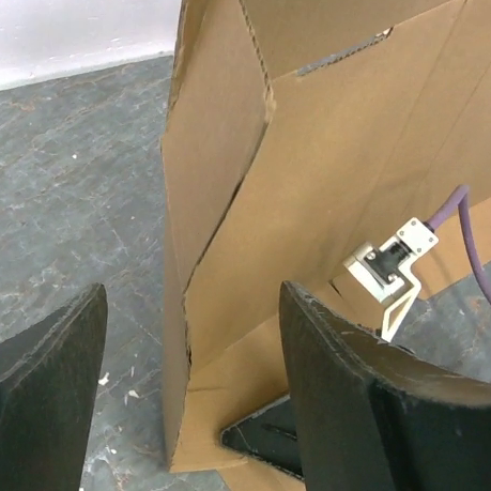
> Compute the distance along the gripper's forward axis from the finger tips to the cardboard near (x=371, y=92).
125 mm
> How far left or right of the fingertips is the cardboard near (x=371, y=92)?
right: 92 mm
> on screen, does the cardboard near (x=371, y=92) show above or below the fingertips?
above
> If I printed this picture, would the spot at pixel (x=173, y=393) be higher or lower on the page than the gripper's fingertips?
lower
